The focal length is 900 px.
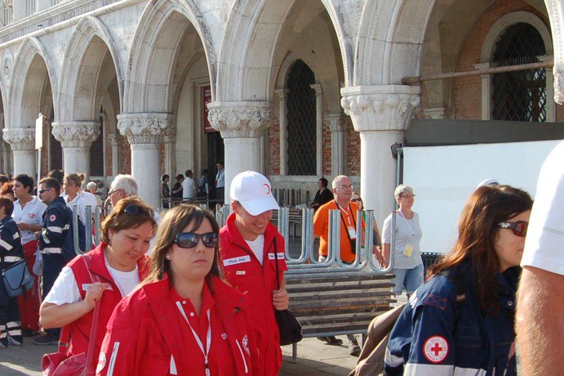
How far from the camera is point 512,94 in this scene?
14378 millimetres

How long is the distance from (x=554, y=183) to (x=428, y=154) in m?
8.35

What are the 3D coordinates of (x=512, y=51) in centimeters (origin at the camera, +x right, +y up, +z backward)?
(348, 208, -1457)

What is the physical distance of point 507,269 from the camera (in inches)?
121

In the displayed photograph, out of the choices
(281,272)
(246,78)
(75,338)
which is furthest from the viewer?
(246,78)

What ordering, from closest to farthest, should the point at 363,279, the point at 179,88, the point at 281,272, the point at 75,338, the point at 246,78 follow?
the point at 75,338 → the point at 281,272 → the point at 363,279 → the point at 246,78 → the point at 179,88

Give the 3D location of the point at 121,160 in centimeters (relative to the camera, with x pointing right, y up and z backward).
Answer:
(-438, 75, -2437)

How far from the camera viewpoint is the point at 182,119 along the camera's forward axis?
2199 centimetres

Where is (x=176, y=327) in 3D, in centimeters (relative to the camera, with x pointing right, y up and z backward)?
(-36, -48, -308)

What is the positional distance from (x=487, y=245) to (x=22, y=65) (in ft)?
60.7

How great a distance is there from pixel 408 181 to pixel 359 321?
3191 millimetres

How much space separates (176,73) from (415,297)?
16692 mm

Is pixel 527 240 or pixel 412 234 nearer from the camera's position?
pixel 527 240

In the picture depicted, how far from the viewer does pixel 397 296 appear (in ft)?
30.1

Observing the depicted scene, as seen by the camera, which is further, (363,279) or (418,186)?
(418,186)

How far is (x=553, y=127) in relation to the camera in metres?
10.6

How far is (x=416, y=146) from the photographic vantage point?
1065 centimetres

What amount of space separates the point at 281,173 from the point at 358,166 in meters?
2.32

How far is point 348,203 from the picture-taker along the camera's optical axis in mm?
9145

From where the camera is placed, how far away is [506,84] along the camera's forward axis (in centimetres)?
1448

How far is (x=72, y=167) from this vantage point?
716 inches

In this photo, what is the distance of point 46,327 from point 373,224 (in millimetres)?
5456

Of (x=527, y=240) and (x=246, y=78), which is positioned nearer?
(x=527, y=240)
